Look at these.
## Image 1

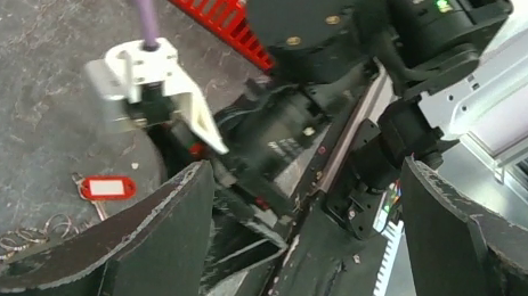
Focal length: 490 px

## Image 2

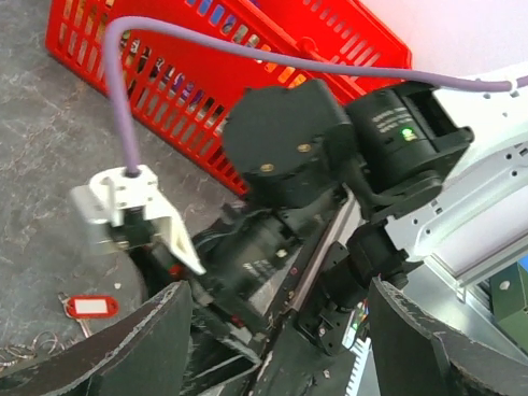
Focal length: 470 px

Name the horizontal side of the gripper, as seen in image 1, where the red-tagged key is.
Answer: Left
